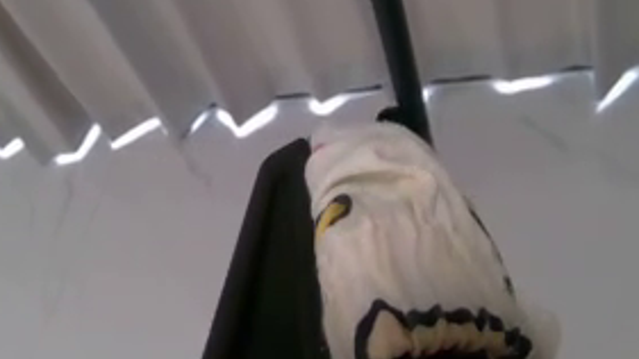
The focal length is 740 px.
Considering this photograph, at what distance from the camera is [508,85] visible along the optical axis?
1.51 meters

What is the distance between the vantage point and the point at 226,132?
1.64 metres

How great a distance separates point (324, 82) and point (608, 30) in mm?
549

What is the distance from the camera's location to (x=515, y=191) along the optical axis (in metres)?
1.39

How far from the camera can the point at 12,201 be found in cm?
170.3

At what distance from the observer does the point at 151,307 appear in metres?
1.44

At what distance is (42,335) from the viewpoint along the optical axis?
1463mm

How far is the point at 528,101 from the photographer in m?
1.49

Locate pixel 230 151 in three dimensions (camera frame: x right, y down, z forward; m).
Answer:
(-0.200, -0.061, 1.610)

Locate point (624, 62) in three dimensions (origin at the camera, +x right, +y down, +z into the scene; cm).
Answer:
(55.6, -21.6, 140.9)

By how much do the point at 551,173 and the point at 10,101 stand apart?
3.858 feet

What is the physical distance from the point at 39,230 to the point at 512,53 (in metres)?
1.08

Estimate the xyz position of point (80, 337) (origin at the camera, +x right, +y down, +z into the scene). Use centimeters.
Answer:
(-48.3, 31.9, 143.5)

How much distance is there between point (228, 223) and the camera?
4.899 feet

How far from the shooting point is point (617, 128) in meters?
1.41
